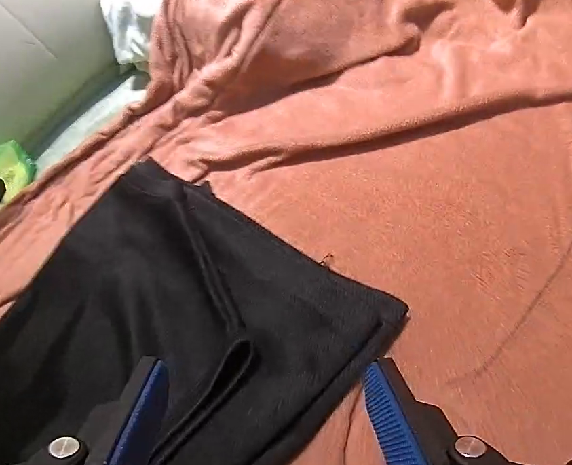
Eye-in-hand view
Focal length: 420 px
The depth of the surface at x=489, y=370 is 17 centimetres.
The depth of the surface at x=276, y=378 is 19 centimetres.
Measured from the camera, the surface at x=421, y=62 is 28 centimetres away.
Seen from the camera, the surface at x=250, y=68 lies further off than the surface at x=542, y=373 by about 13 centimetres.
The surface at x=5, y=423 lies at roughly 22 centimetres from the camera.
The surface at x=433, y=94 is at a depth of 27 centimetres.
As the crow flies, the surface at x=542, y=373 to the surface at x=5, y=423 is 32 centimetres.
